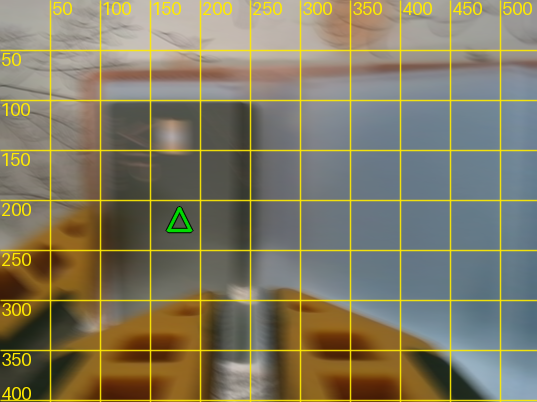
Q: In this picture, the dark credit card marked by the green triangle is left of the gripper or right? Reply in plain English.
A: Should be left.
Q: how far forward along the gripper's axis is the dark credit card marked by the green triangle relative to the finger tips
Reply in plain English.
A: 36 millimeters forward.
